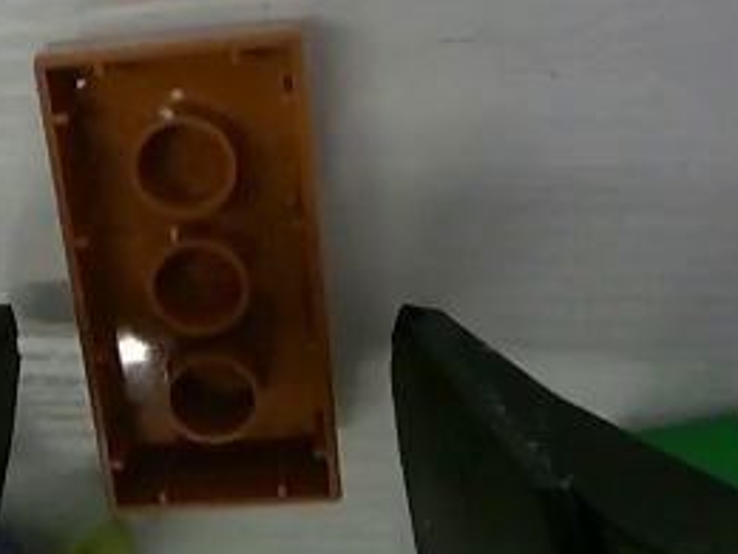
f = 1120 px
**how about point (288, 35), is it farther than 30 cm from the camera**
no

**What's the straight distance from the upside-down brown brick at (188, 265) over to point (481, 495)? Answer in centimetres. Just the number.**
5.2

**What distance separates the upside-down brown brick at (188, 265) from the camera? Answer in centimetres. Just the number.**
14.1

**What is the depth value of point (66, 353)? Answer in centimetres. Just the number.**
15.5

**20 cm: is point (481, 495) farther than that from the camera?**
no

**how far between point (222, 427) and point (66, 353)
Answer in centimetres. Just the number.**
2.6

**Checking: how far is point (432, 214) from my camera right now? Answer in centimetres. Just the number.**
15.0

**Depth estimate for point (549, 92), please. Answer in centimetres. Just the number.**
14.5

